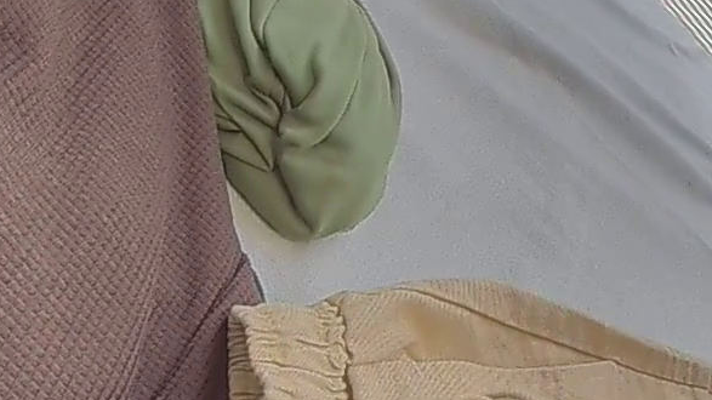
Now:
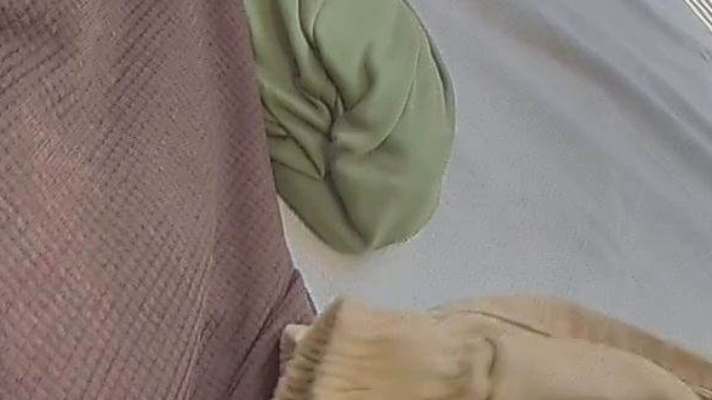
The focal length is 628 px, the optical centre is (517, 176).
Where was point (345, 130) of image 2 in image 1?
[291, 125]
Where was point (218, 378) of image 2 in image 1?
[166, 352]
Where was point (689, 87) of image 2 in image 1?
[655, 82]
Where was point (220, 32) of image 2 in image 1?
[174, 34]
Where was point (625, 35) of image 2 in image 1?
[589, 30]
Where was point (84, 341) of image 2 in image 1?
[41, 314]
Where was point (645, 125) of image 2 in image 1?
[604, 119]
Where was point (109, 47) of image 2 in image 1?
[68, 52]
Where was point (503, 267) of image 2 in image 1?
[449, 255]
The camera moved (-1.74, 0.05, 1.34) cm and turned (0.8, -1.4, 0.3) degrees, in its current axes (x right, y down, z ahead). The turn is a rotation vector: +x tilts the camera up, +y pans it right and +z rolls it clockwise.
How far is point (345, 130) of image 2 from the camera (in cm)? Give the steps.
Same point in image 1: (291, 125)
Lens distortion: too large to triangulate
Depth ≈ 20.1 cm
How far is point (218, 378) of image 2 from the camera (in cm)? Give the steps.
Same point in image 1: (166, 352)
Lens distortion: too large to triangulate
Depth ≈ 13.9 cm
